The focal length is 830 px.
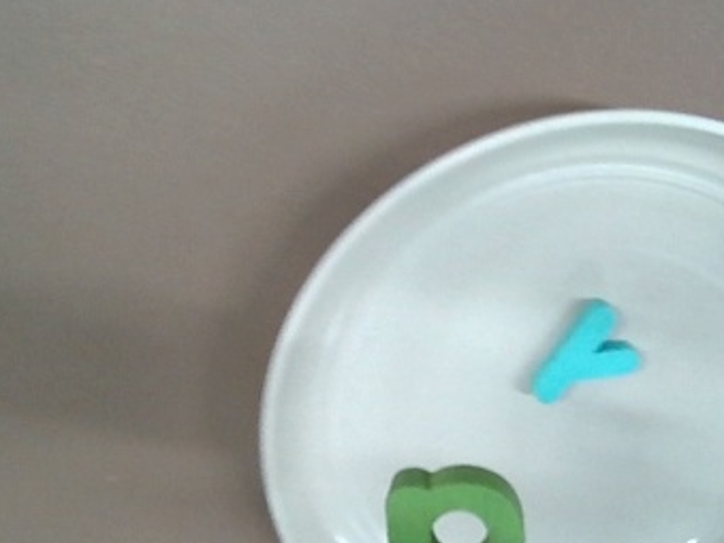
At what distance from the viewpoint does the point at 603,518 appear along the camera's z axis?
0.853ft

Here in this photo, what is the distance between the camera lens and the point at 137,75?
0.24 meters

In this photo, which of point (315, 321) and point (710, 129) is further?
point (315, 321)

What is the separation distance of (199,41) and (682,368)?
16.8 centimetres

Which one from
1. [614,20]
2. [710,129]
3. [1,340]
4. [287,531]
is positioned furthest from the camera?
[1,340]

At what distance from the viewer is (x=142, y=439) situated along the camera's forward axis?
272 millimetres

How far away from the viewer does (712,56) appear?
0.22 meters

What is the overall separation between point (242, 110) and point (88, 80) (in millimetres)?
42

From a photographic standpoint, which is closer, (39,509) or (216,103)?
(216,103)

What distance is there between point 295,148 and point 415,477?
0.12 meters

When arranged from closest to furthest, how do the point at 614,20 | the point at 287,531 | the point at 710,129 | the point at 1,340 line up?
the point at 710,129, the point at 614,20, the point at 287,531, the point at 1,340

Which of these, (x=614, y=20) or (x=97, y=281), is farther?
(x=97, y=281)

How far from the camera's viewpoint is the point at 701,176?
8.55 inches

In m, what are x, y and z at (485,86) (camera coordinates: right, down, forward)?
(0.035, -0.051, 0.230)

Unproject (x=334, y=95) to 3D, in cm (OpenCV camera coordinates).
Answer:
(-0.7, -4.8, 23.5)

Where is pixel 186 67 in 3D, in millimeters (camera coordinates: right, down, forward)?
(-46, -55, 238)

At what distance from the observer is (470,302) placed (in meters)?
0.24

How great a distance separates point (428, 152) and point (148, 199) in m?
0.08

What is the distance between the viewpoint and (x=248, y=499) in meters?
0.28

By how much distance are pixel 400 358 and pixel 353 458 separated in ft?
0.12

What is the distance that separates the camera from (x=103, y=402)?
0.27m

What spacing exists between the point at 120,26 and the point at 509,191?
11.3 cm

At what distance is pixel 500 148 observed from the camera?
21.0cm
